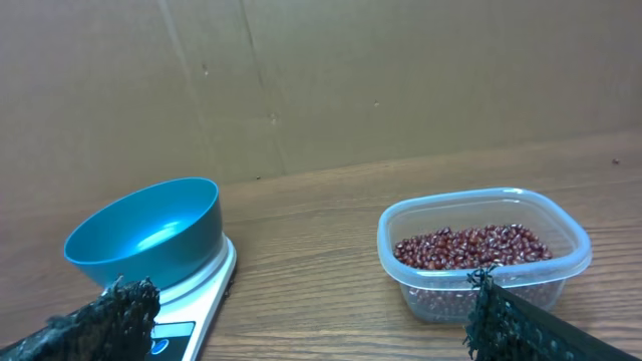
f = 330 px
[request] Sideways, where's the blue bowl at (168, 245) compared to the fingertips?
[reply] 14.4 cm to the left
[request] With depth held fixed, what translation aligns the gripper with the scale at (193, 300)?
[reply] 13.3 cm to the left, 18.7 cm down
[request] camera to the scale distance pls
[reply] 34.2 cm
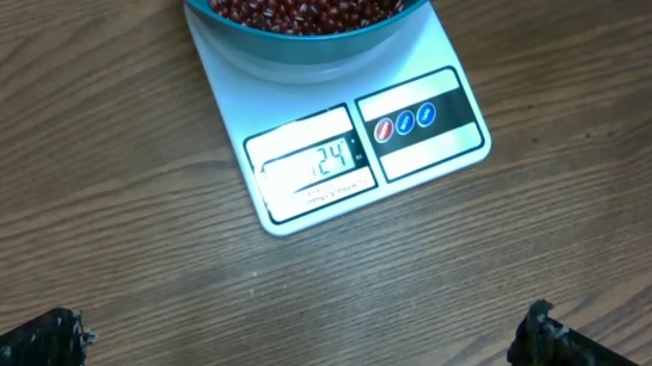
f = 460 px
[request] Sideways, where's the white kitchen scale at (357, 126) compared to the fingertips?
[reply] 3.2 cm to the right
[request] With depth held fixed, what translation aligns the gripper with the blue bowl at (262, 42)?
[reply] 2.0 cm to the left, 3.3 cm up
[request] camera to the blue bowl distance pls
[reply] 21.6 cm
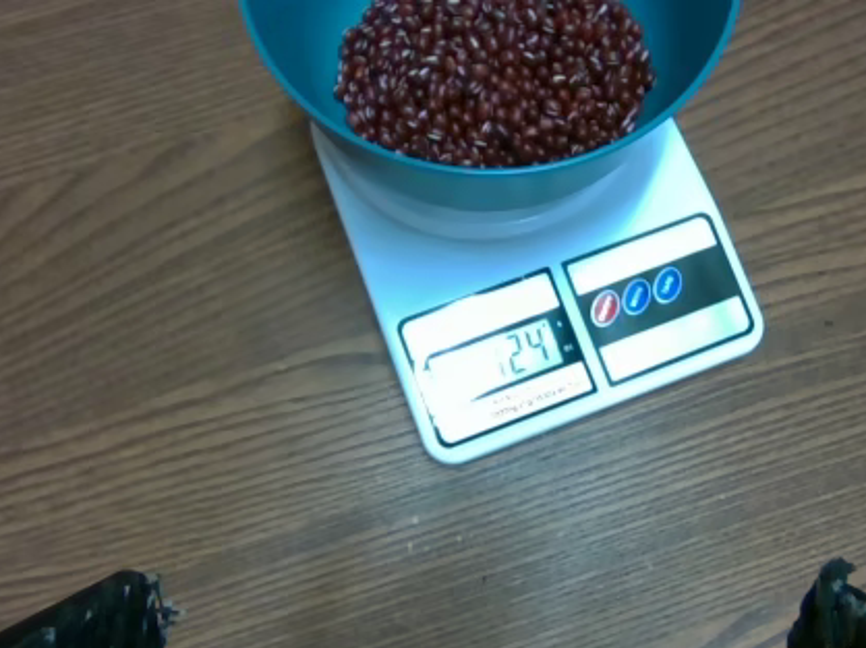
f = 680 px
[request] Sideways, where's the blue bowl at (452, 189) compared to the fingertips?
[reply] 1.2 cm to the left
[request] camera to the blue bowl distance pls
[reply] 22.5 cm
